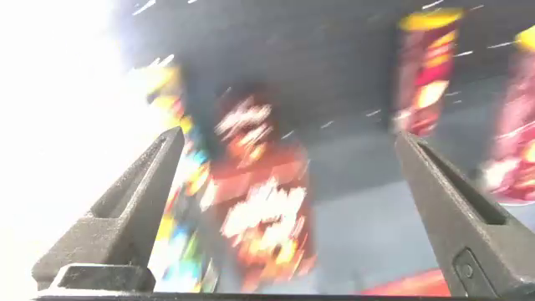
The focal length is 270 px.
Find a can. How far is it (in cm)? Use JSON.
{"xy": [430, 28], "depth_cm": 39.2}
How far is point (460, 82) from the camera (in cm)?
52.9
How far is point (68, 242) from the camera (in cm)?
6.5
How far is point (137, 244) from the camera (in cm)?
7.8
